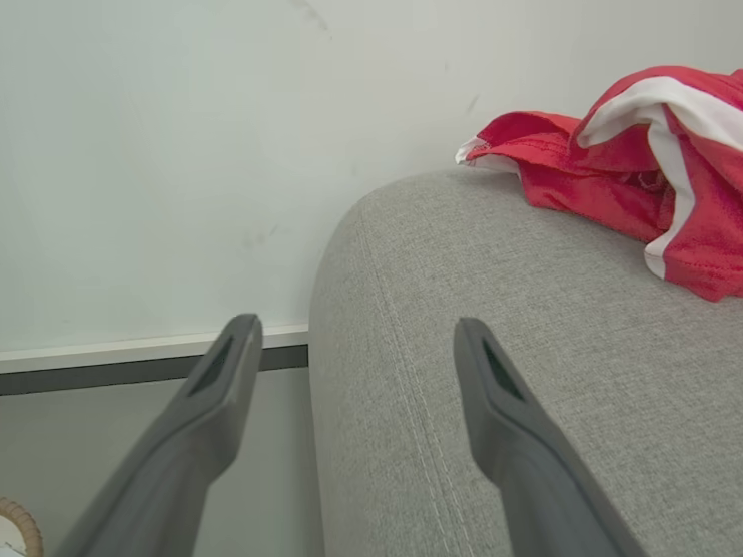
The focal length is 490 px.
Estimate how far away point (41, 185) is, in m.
0.479
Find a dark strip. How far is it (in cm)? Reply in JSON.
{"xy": [28, 382], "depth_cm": 62.0}
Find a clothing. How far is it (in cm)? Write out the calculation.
Location: (705, 161)
Opposite edges: (699, 71), (699, 295)
Size in the image = 295 - 71 = 224 px
Real size ≈ 10.2 cm
Distance from the camera = focal length × real size / size in the image = 490 × 10.2 / 224 = 22.3 cm
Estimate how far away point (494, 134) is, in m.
0.336
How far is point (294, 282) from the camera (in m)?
0.601
